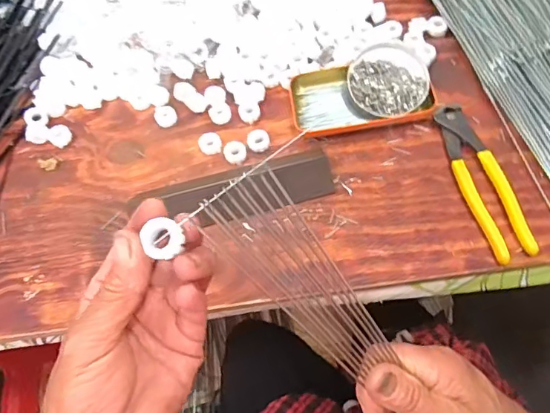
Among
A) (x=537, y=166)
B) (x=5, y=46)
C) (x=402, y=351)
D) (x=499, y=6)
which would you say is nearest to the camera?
(x=402, y=351)

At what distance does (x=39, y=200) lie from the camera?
0.502m

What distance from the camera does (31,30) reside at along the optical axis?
56.6cm

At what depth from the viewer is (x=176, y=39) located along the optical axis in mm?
555

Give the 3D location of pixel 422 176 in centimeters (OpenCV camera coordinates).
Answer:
(14.5, -3.0, 45.8)

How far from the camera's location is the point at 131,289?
0.824ft

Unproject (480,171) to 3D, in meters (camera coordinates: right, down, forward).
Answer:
(0.199, -0.034, 0.449)

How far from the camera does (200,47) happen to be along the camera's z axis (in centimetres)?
53.4

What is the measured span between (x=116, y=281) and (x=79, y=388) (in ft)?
0.177

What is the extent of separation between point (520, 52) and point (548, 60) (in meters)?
0.028

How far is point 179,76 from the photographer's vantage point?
1.786 ft

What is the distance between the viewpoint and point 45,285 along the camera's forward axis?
1.517ft

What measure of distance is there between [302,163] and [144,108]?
19.4 cm

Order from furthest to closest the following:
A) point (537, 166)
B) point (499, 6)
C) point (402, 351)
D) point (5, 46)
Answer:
point (5, 46)
point (499, 6)
point (537, 166)
point (402, 351)

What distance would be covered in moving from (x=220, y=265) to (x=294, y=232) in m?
0.074

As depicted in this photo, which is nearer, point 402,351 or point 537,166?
point 402,351

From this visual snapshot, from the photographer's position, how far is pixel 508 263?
40.4 cm

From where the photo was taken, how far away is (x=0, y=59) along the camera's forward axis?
1.796 feet

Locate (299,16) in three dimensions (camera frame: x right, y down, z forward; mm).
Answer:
(28, -216, 542)

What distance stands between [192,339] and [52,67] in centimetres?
40.9

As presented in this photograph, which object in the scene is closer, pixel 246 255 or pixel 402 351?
pixel 402 351

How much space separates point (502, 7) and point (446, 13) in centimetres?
5.9

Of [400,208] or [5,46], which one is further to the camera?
[5,46]
